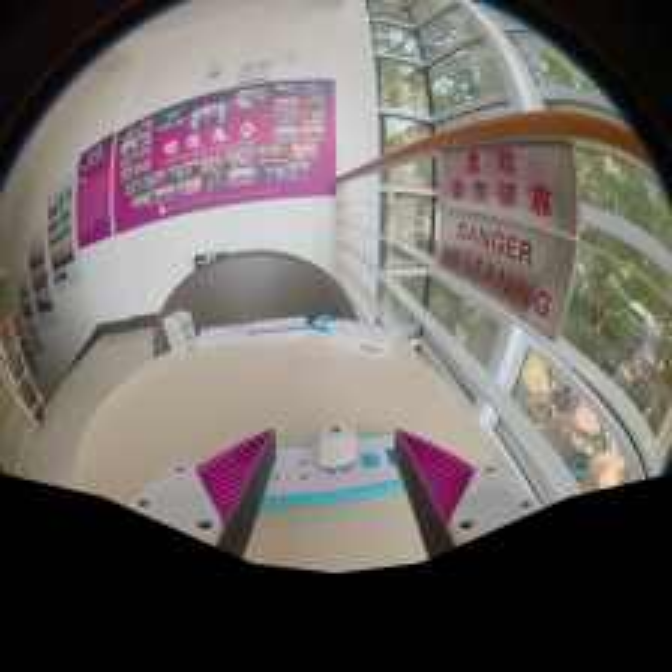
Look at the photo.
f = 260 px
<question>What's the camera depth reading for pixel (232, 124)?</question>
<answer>About 59.8 in.</answer>
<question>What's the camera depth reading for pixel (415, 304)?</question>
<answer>About 33.9 in.</answer>
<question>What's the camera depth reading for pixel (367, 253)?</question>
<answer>About 87.7 in.</answer>
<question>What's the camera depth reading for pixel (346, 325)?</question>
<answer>About 19.7 in.</answer>
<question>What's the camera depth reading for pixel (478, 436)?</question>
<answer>About 11.0 in.</answer>
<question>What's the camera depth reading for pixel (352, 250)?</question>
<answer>About 64.6 in.</answer>
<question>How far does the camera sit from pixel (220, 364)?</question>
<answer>About 16.7 in.</answer>
